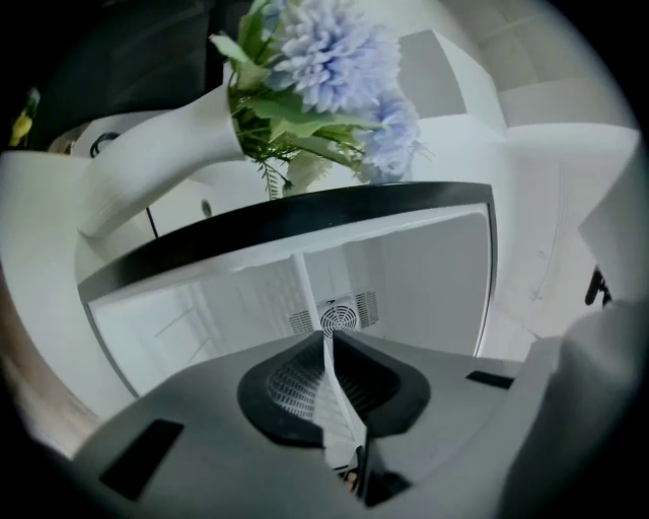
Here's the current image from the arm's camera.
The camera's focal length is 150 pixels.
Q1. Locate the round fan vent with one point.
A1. [338, 319]

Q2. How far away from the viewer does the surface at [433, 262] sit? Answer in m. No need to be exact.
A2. 0.19 m

